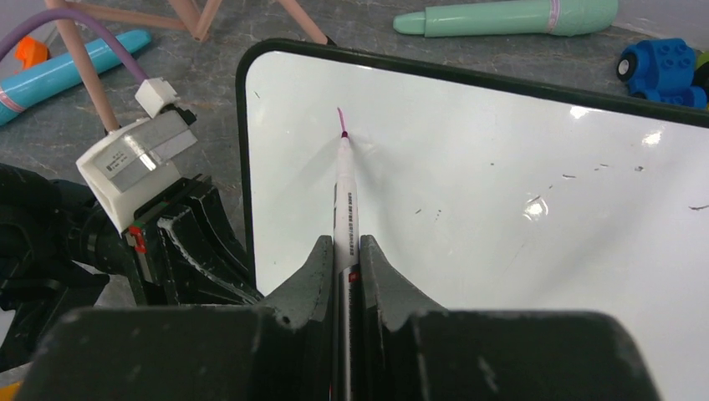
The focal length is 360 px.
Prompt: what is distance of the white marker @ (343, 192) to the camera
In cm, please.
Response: 14.4 centimetres

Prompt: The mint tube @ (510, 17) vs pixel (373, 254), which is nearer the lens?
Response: pixel (373, 254)

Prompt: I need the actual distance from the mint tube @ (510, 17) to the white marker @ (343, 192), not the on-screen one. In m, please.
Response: 0.371 metres

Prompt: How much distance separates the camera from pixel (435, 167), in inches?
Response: 7.1 inches

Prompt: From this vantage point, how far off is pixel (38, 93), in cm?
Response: 41.9 centimetres

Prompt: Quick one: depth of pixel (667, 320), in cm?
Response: 18.6 centimetres

